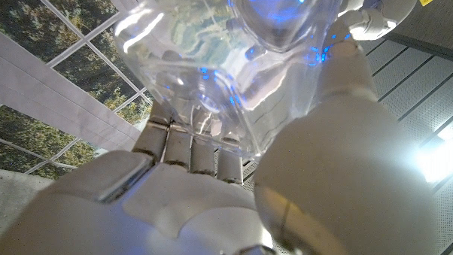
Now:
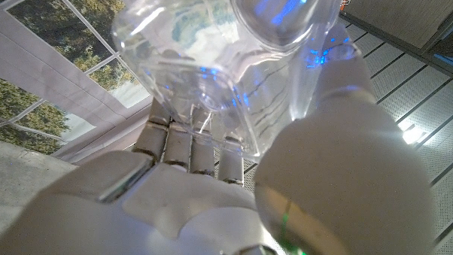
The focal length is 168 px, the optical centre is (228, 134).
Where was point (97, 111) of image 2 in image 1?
[123, 144]
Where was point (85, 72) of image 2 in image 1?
[113, 110]
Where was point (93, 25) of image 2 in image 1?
[121, 69]
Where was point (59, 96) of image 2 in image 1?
[91, 134]
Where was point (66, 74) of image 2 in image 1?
[98, 114]
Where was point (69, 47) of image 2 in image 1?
[100, 91]
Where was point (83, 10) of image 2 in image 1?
[113, 59]
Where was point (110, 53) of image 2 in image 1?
[135, 92]
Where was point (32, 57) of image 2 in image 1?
[71, 103]
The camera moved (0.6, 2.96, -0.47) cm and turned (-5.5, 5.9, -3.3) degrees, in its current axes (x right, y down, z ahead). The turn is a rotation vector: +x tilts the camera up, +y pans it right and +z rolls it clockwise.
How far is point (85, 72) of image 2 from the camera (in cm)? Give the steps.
Same point in image 1: (113, 110)
Lens distortion: small, but non-square pixels can throw off triangulation
Depth by eye ≈ 55.3 cm
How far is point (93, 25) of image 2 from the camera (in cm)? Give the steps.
Same point in image 1: (121, 69)
Lens distortion: small, but non-square pixels can throw off triangulation
Depth by eye ≈ 48.1 cm
